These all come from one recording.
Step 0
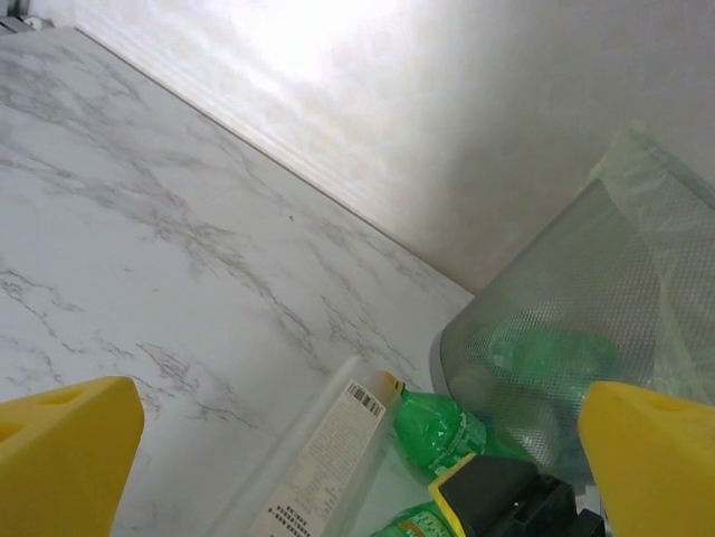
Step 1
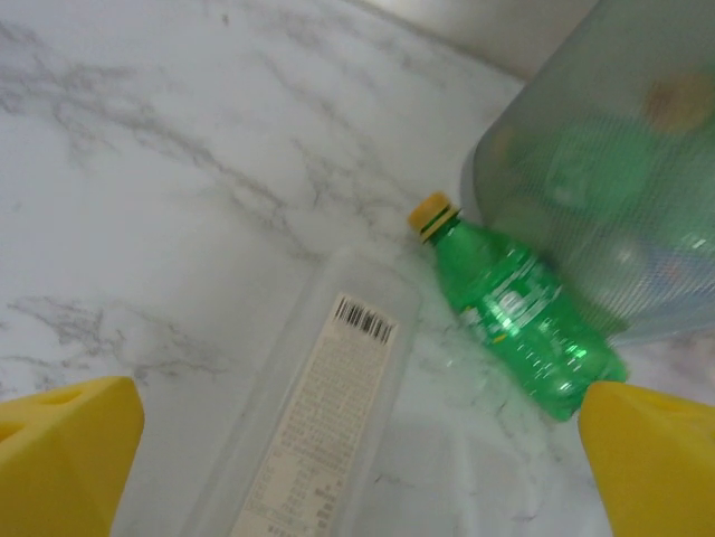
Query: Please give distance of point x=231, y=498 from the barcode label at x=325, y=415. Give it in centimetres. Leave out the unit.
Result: 4.4
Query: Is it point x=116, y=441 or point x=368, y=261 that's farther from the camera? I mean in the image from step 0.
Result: point x=368, y=261
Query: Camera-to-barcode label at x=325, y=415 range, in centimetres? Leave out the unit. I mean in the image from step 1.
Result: 17.4
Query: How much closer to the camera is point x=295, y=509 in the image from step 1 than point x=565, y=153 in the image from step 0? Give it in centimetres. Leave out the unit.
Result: 36.1
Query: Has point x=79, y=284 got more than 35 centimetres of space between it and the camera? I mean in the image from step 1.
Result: No.
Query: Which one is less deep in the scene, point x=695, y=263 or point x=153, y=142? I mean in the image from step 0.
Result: point x=695, y=263
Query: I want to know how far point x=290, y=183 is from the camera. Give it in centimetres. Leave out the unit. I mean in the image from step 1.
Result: 28.5
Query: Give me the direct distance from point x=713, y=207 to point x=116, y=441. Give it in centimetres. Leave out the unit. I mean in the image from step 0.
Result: 33.2
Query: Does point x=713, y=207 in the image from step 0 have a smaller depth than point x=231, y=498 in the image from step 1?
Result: No.
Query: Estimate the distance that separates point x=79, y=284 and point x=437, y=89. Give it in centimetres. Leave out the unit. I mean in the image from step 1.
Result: 32.5
